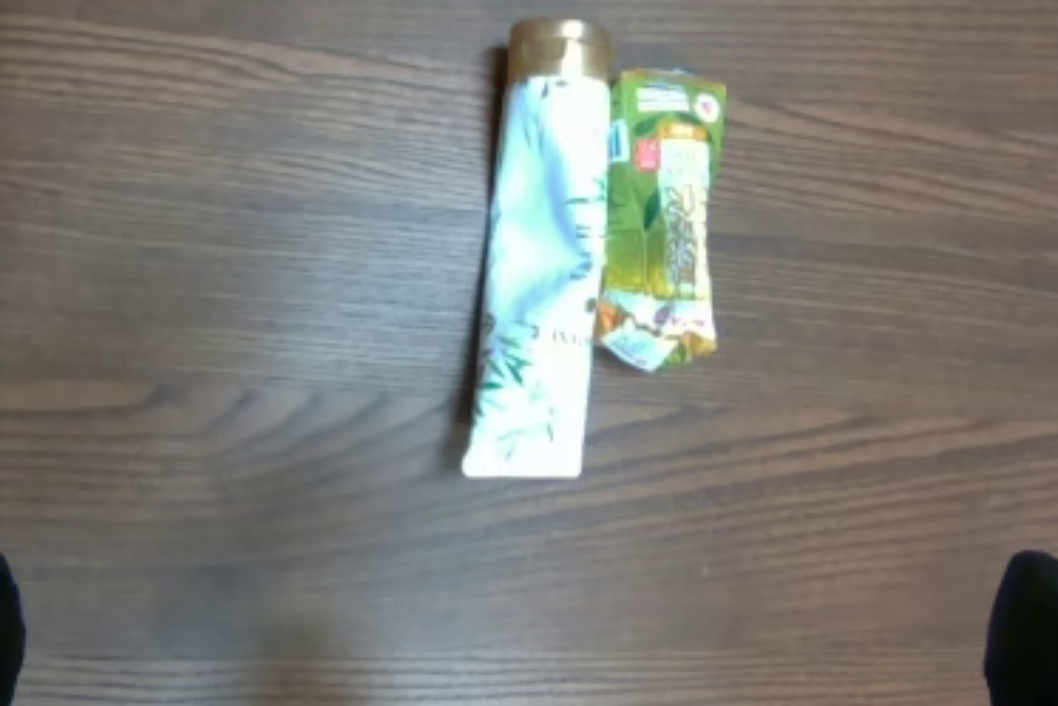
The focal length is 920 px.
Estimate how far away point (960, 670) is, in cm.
49.2
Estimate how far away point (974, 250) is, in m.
0.51
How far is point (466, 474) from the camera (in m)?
0.44
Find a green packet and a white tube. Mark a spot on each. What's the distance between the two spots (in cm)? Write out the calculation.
Green packet: at (659, 333), depth ≈ 41.9 cm
White tube: at (546, 248), depth ≈ 42.1 cm
Offset in the image plane ≈ 6.4 cm
Depth offset = 42.1 - 41.9 = 0.2 cm
Total distance = √(offset in the image plane² + depth offset²) = √(6.4² + 0.2²) = 6.4 cm
